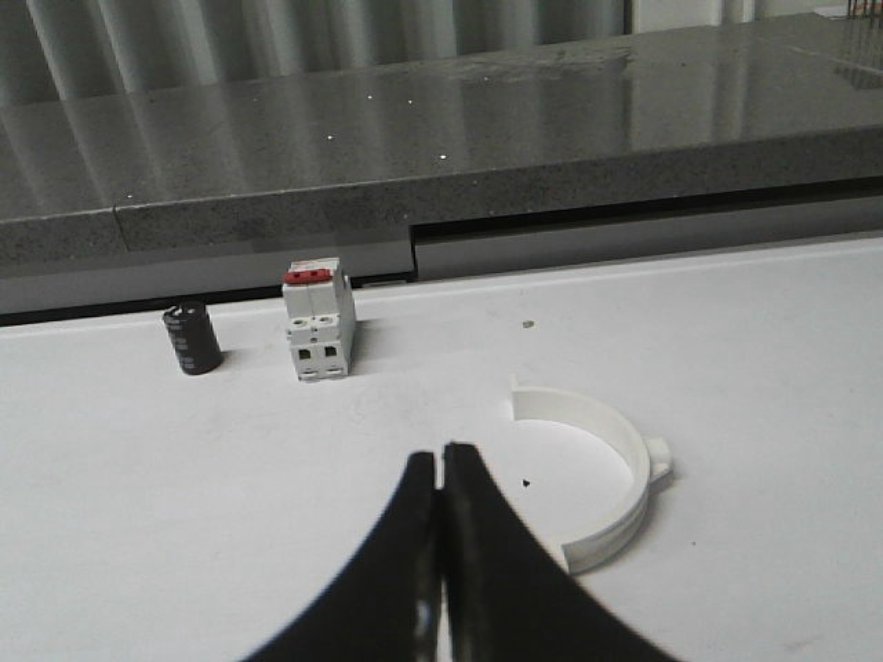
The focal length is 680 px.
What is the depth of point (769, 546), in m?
0.312
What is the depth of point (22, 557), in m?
0.359
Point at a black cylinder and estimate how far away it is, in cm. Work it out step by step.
Location: (188, 324)
Endpoints: (180, 304), (205, 371)
Span in pixels = √((205 − 180)² + (371 − 304)²) = 72 px
Real span ≈ 5.2 cm
Distance = focal length × real span / span in pixels = 680 × 5.2 / 72 = 49.1 cm
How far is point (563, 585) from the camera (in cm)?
7.3
